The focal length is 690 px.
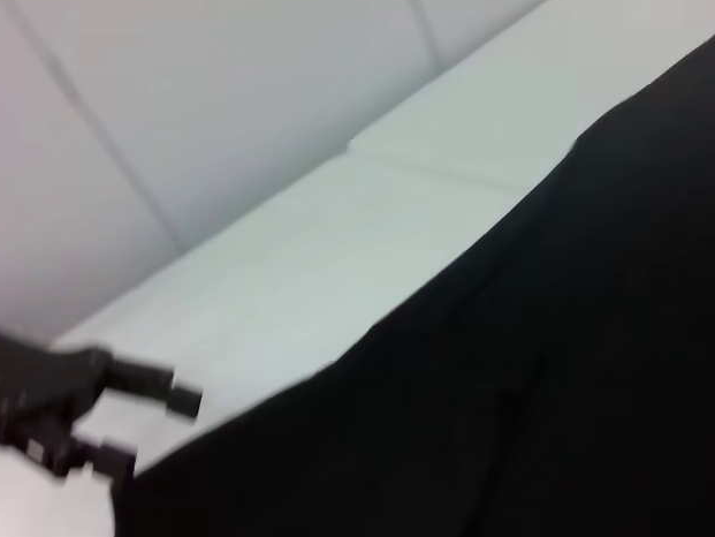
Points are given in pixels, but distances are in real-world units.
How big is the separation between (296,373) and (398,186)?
24.5 centimetres

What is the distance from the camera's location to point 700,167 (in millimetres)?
483

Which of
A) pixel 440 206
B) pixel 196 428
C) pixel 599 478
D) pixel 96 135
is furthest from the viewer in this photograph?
pixel 96 135

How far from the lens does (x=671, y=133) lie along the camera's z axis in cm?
53.4

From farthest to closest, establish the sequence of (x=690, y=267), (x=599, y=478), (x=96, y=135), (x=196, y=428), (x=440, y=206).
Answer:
(x=96, y=135)
(x=440, y=206)
(x=196, y=428)
(x=690, y=267)
(x=599, y=478)

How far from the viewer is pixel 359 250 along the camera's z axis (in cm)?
59.1

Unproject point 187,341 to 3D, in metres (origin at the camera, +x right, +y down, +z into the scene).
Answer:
(-0.142, 0.061, 0.585)

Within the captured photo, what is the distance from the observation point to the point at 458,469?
0.36 metres

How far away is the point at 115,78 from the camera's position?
698mm

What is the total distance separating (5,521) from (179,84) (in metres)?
0.44

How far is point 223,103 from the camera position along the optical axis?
75.5cm

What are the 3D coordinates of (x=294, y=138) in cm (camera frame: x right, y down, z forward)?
(-7.3, -15.0, 80.6)

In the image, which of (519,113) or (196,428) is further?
(519,113)

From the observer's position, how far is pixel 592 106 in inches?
24.65

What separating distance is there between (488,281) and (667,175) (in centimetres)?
14.8

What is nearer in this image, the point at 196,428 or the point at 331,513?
the point at 331,513

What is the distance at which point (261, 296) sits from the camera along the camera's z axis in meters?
0.60

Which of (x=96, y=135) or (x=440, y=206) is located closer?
(x=440, y=206)

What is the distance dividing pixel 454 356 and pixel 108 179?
0.46 m

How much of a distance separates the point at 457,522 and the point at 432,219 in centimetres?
29.8

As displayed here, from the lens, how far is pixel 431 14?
0.84 m

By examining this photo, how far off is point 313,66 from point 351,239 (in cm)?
27.0

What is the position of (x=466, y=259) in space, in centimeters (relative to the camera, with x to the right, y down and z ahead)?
(8.0, -0.6, 50.9)
